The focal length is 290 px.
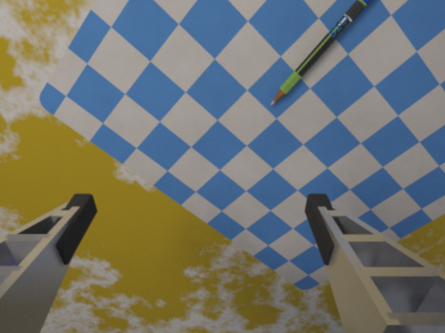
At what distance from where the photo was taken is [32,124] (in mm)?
236

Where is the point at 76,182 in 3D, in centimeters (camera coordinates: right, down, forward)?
(-13.5, 1.5, 26.5)

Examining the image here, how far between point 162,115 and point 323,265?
0.234 m

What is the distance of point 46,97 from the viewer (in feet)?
0.733

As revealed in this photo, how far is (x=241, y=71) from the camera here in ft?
0.690

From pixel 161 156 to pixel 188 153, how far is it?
0.024 m

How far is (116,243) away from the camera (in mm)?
305

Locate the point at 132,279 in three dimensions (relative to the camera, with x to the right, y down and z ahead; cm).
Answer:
(-10.5, 13.2, 33.5)

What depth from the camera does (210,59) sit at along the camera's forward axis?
0.677 feet

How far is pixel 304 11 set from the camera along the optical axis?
190 millimetres

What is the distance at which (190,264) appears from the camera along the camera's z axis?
12.55 inches

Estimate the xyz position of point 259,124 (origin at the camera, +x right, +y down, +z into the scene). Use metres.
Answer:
(0.029, -0.034, 0.231)

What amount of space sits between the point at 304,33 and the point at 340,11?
0.084 feet

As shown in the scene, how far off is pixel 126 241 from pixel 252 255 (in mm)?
134

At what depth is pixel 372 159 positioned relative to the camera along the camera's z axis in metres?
0.246

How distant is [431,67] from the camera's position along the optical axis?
0.677 feet

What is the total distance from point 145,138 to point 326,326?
1.094ft

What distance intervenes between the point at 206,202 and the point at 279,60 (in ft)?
0.462
